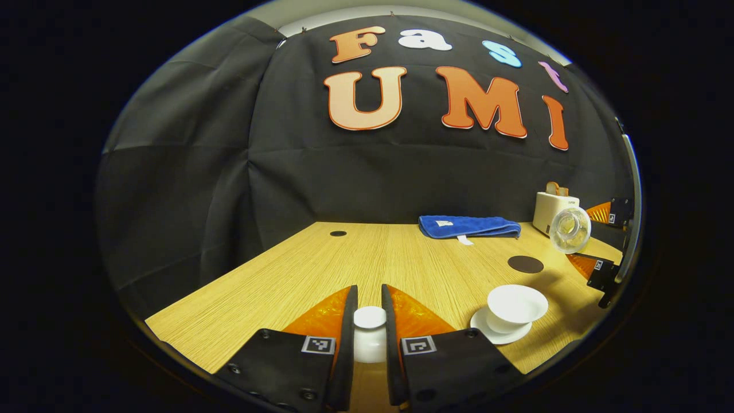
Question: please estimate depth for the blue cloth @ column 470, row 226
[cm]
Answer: 55.9 cm

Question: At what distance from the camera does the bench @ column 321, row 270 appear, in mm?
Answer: 358 mm

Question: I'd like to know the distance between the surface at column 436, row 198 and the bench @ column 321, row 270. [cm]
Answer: 49.7 cm

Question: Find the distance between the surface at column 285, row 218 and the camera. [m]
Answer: 0.708 m

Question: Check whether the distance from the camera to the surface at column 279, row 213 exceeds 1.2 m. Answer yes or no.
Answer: no

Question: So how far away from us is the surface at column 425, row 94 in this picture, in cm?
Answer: 52.6 cm

